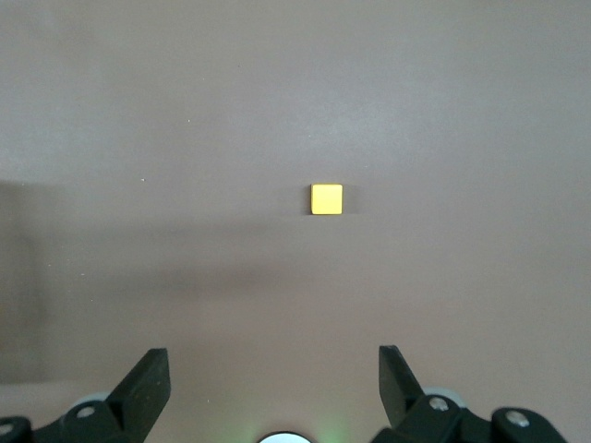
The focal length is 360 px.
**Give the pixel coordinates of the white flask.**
I'd need a view that shows the white flask, and this one doesn't.

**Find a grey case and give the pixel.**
I don't see the grey case anywhere in the frame.

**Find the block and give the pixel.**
(326, 199)

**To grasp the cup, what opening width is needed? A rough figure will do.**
The camera can't see the cup from here.

